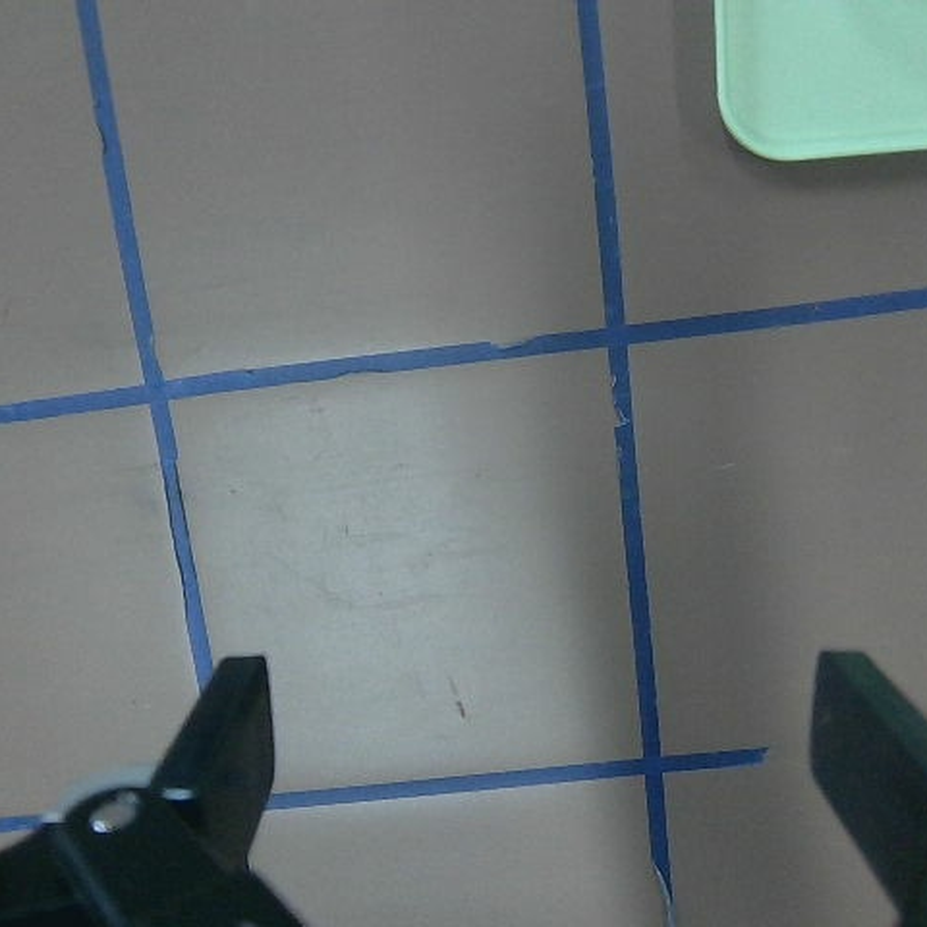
Do I correct left or right to get aligned with the pale green rectangular tray at <821, 78>?

right

how far till the fingertips are even with the pale green rectangular tray at <821, 78>
Answer in centimetres.

31.7

Tell me whether the hand should shift up or down, as the wrist camera sees it, to point at the pale green rectangular tray at <821, 78>.

up

